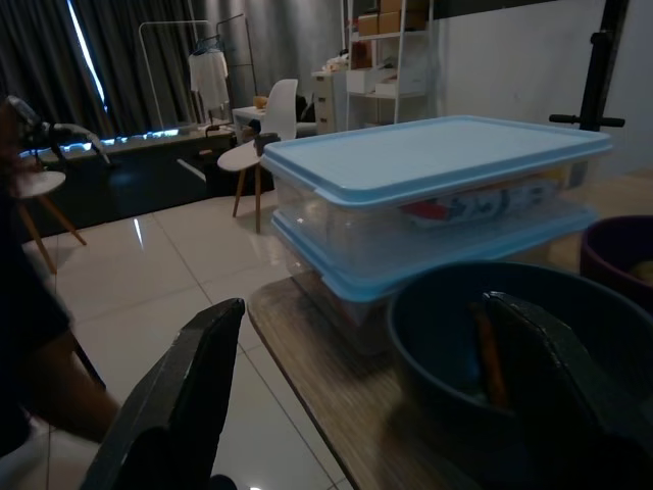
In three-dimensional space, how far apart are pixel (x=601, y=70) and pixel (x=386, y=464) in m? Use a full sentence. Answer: From pixel (x=601, y=70) to pixel (x=386, y=464) it is 1.768 m.
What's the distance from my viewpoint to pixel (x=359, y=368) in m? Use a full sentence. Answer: Relative to the camera, pixel (x=359, y=368) sits at a depth of 0.249 m.
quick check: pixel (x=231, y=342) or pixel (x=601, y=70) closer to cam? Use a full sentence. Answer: In the comparison between pixel (x=231, y=342) and pixel (x=601, y=70), the closer to the camera is pixel (x=231, y=342).
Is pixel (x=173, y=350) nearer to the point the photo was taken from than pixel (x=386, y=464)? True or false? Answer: True.
